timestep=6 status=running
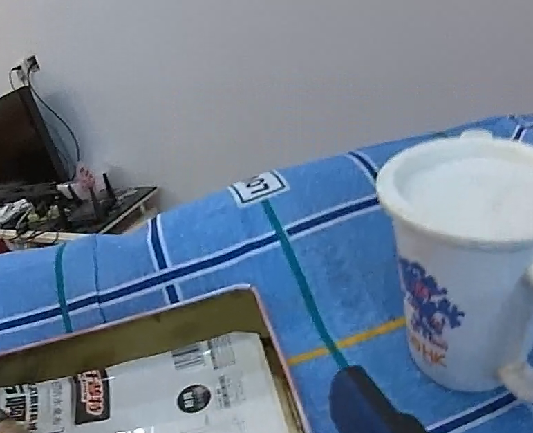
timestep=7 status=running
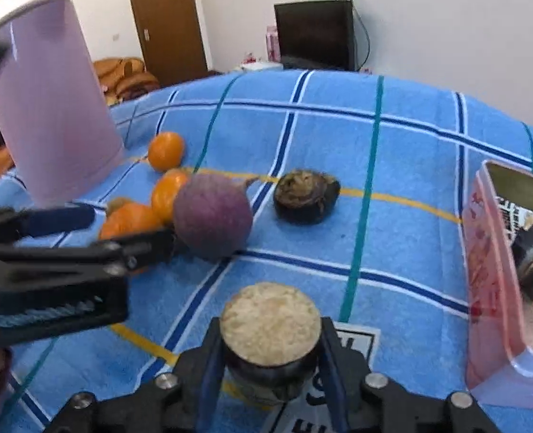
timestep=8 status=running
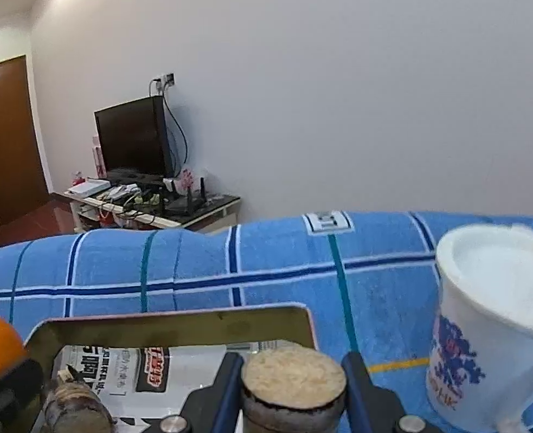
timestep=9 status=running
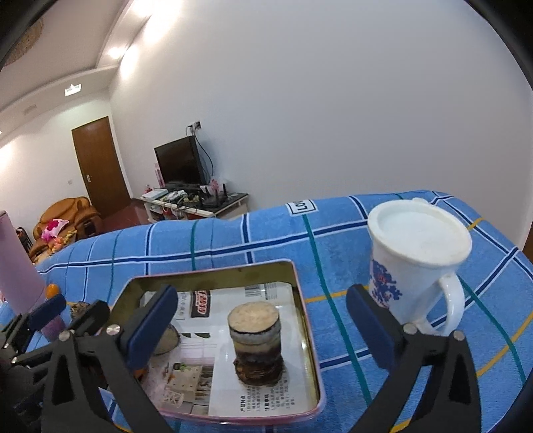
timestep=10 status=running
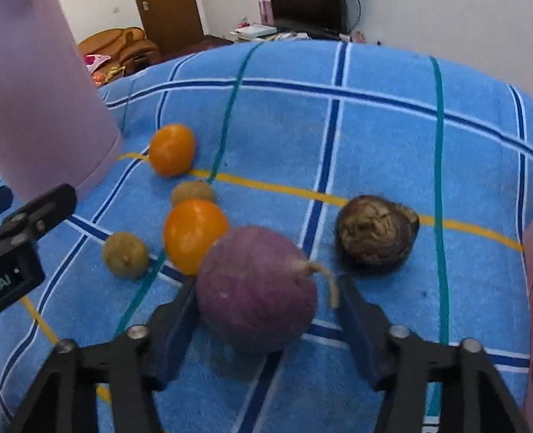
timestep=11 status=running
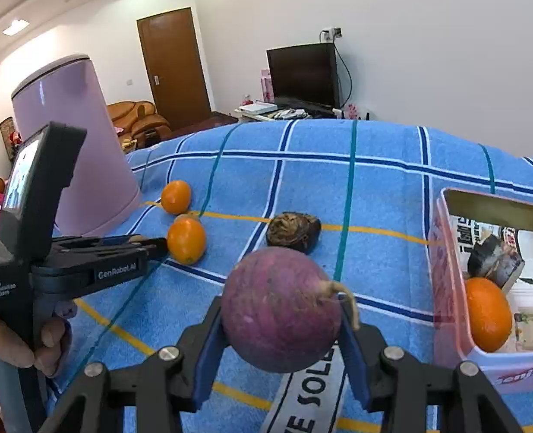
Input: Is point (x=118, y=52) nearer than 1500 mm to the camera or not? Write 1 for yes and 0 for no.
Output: 0
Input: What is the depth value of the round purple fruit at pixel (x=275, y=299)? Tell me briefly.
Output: About 84 mm.
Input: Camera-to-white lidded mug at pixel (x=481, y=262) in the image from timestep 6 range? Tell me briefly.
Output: Estimated at 142 mm.
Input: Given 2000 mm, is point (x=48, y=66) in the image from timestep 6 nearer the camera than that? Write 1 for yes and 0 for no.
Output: 1
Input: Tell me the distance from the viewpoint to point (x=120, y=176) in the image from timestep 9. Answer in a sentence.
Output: The depth is 3595 mm.
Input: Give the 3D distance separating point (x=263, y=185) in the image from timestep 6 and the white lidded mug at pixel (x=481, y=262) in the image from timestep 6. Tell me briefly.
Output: approx 178 mm
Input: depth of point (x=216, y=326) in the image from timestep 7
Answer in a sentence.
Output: I'd say 105 mm.
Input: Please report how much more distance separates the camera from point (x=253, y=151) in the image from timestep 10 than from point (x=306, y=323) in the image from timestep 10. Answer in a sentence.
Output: My estimate is 92 mm.
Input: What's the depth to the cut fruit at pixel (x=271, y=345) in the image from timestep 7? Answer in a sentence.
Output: It's about 91 mm away.
